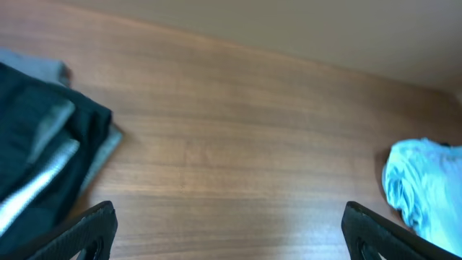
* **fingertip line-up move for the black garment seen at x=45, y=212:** 21 cm left and 12 cm down
